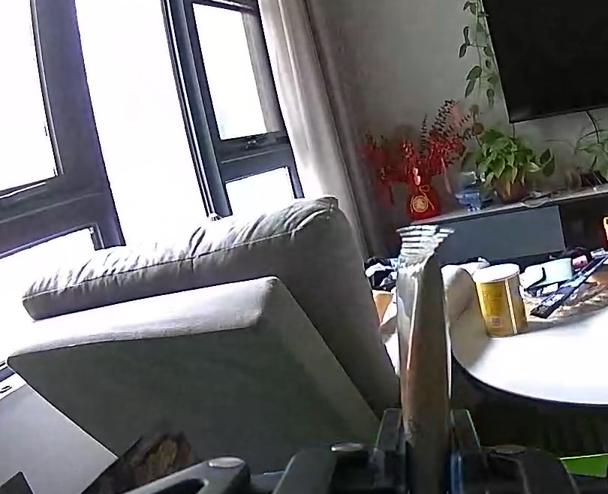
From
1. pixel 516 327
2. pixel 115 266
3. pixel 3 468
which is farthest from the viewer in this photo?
pixel 3 468

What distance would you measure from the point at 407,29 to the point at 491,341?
6.566 feet

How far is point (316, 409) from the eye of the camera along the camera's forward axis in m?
0.690

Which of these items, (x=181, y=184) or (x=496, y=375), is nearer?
(x=496, y=375)

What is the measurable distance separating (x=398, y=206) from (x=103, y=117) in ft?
4.864

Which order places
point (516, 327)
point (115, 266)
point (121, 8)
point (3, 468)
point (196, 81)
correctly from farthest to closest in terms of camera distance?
1. point (196, 81)
2. point (121, 8)
3. point (3, 468)
4. point (516, 327)
5. point (115, 266)

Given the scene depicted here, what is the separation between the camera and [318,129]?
246.2 centimetres

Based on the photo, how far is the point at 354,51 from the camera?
2.682 m

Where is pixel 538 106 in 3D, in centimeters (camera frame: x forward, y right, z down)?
(233.8, 104.3, -66.0)

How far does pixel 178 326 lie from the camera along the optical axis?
2.142 ft

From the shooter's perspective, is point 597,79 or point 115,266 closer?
point 115,266

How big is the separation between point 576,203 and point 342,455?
93.78 inches

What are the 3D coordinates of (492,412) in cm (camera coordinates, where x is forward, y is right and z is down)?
(81.3, 29.1, 26.0)

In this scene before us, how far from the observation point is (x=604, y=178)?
7.320ft

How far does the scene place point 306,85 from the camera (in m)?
2.436

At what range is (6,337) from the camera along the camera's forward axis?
128.1cm

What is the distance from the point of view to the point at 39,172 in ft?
4.791

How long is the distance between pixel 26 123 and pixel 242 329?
3.897 feet

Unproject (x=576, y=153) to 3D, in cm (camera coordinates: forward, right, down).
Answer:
(232.1, 122.5, -45.0)

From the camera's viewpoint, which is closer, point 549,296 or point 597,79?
point 549,296

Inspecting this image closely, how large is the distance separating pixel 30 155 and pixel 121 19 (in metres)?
0.678

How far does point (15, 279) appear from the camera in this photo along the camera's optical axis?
133.2cm

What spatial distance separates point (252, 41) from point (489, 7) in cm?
110.4
